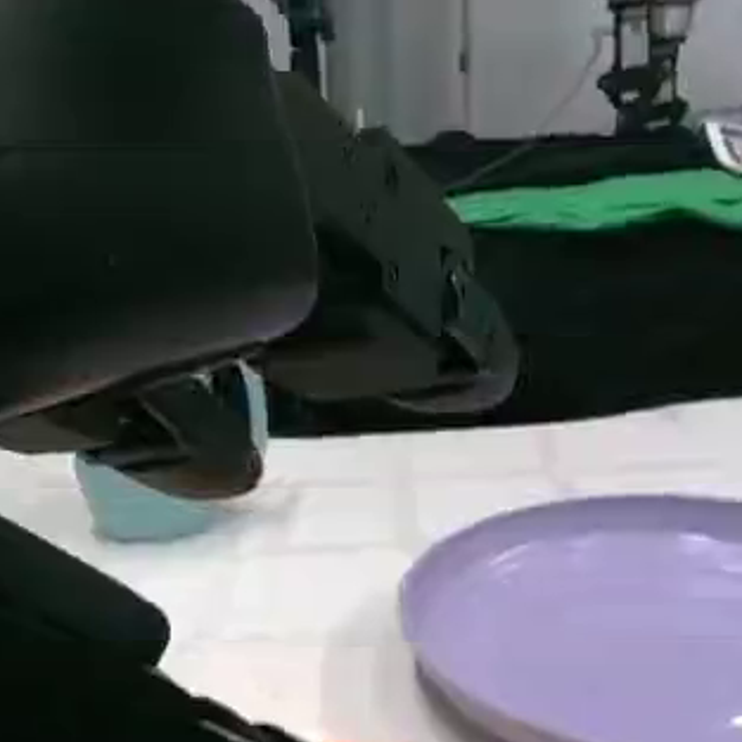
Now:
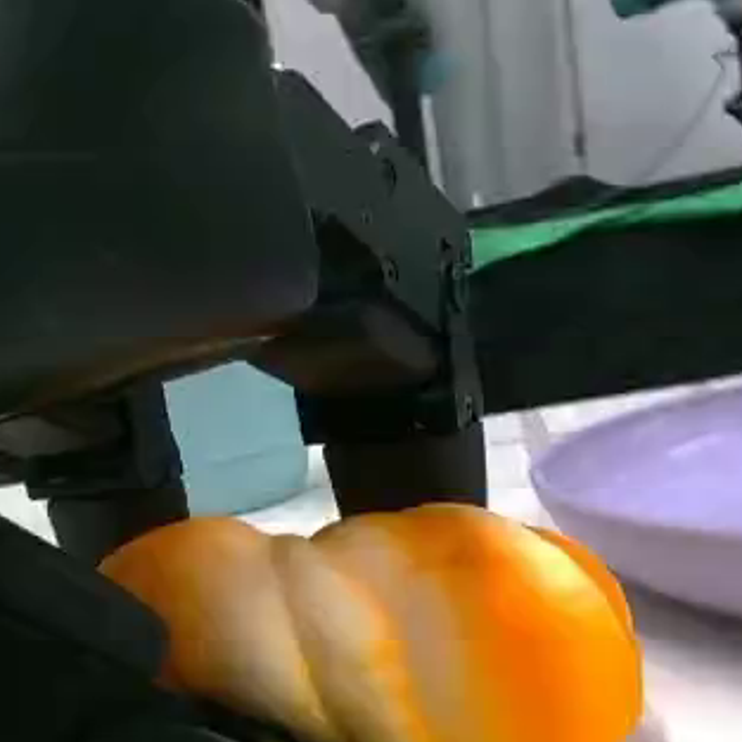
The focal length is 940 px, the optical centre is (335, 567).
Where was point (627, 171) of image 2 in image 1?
[506, 95]
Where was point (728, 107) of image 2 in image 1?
[600, 84]
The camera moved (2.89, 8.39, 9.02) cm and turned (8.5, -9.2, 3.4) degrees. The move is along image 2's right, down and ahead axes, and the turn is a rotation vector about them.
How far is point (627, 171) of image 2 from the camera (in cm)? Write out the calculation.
Match in image 1: (506, 95)
Lens distortion: too large to triangulate
Depth by eye ≈ 186.7 cm
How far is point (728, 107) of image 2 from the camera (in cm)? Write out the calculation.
Match in image 1: (600, 84)
Lens distortion: too large to triangulate
Depth by eye ≈ 113.3 cm
